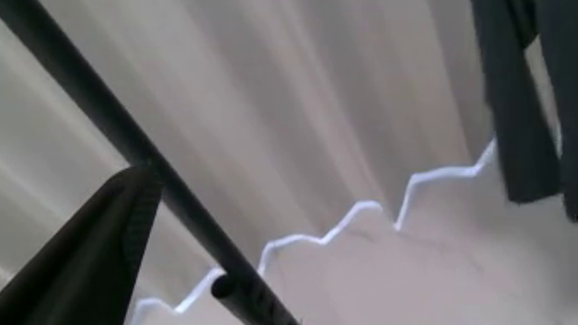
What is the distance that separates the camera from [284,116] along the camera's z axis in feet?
3.818

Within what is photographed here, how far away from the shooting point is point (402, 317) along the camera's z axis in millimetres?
1178

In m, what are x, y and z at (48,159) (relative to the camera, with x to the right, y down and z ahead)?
(-0.457, -0.005, 1.088)

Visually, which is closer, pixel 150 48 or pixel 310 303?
pixel 150 48

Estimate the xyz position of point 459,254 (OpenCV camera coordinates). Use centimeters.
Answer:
(38.7, 20.8, 121.6)

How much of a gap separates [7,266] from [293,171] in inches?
25.35

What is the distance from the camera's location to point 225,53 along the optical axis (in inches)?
40.56

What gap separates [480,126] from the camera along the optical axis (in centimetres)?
129.0

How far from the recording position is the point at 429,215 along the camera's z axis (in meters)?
1.311

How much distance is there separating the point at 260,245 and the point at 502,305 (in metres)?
0.597

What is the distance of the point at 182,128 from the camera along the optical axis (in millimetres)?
1138

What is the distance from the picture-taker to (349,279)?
4.227 ft

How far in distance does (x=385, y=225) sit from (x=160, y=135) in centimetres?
57.5

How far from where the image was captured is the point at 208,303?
4.590 ft

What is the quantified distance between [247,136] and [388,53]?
0.336m

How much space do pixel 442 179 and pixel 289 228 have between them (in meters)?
0.403

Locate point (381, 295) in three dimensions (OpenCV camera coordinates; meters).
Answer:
(0.212, 0.302, 1.231)

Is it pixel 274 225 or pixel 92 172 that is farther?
pixel 274 225

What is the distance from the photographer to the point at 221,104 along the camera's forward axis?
1.104 meters

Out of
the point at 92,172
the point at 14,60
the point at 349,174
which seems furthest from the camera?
the point at 349,174

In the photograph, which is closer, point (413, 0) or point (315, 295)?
point (413, 0)

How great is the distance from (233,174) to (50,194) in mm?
375

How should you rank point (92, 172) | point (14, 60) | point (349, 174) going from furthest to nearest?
1. point (349, 174)
2. point (92, 172)
3. point (14, 60)
